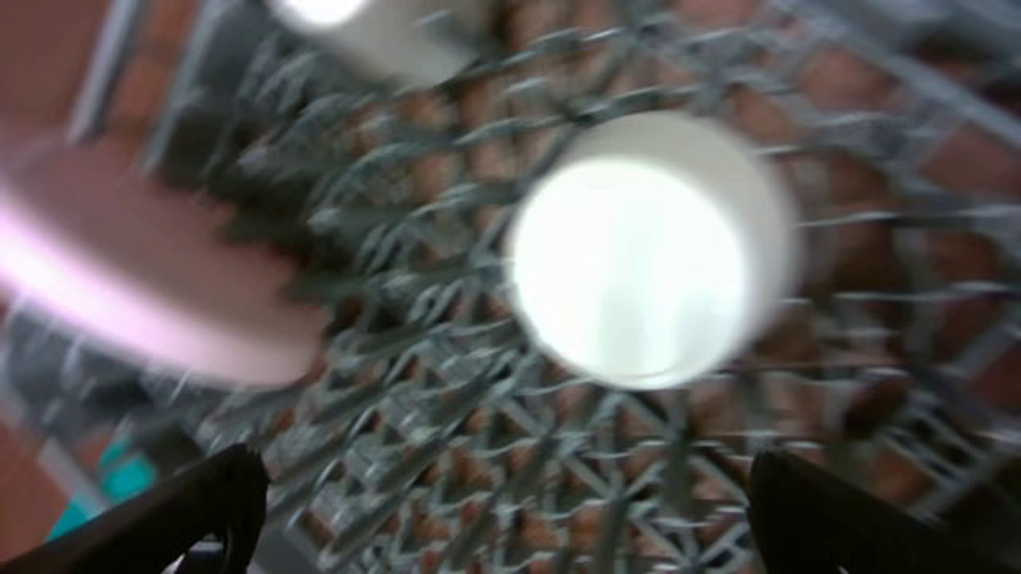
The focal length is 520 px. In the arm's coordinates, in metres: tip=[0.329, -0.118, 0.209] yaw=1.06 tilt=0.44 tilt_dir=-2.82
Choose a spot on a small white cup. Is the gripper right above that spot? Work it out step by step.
Small white cup: pixel (370, 31)
Where the gripper would land: (630, 300)
Error right in the image: about -0.104 m
Error up in the image: about 0.126 m
Image right, in the arm's axes = (cos(yaw), sin(yaw)) = (cos(1.06), sin(1.06)) = (0.489, 0.872)
Image up, in the arm's axes = (-sin(yaw), cos(yaw)) = (-0.872, 0.489)
Move = error right * image right + error up * image up = -0.104 * (0.489, 0.872) + 0.126 * (-0.872, 0.489) = (-0.161, -0.029) m
Target = tip + move = (0.329, -0.118) + (-0.161, -0.029) = (0.168, -0.147) m
Distance to move = sqrt((-0.161)^2 + (-0.029)^2) = 0.164 m
Lined up (within 0.02 m)? 0.164 >= 0.02, so no
